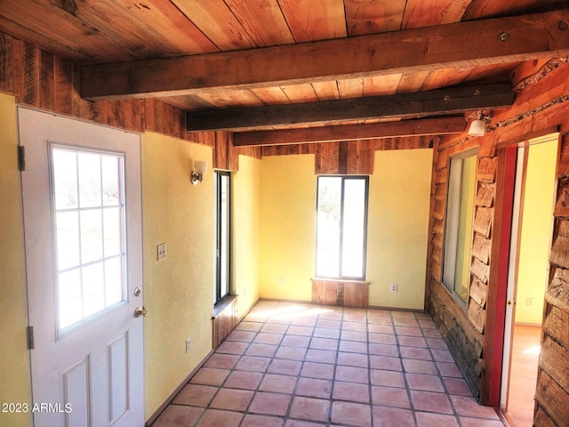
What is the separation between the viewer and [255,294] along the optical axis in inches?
202

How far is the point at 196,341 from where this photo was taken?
3.23 meters

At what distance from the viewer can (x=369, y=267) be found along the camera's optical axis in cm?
491

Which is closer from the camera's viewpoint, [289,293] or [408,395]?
[408,395]

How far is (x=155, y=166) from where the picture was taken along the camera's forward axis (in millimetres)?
2510

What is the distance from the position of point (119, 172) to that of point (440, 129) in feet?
9.96

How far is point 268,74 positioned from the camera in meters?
1.57

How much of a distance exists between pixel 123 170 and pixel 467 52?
2.00 metres

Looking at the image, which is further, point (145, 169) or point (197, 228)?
point (197, 228)

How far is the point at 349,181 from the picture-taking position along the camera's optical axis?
4.91 metres

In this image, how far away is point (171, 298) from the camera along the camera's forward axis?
2771 mm

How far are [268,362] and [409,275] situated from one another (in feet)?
8.13

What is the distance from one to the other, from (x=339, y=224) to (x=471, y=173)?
6.71 ft

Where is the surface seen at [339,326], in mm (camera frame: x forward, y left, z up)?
(4301, -704, -1459)

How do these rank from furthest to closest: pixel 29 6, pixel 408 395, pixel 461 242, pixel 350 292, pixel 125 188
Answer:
pixel 350 292
pixel 461 242
pixel 408 395
pixel 125 188
pixel 29 6

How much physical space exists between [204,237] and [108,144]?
151 centimetres

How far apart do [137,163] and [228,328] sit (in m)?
2.47

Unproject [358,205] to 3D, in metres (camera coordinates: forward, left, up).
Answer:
(4.92, -1.09, 0.12)

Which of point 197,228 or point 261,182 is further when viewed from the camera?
point 261,182

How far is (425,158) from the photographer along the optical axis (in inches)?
182

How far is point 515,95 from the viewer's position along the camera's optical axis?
2330 millimetres

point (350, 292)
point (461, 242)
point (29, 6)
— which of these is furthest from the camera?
point (350, 292)

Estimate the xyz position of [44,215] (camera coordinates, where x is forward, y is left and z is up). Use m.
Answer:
(1.64, 1.18, -0.01)
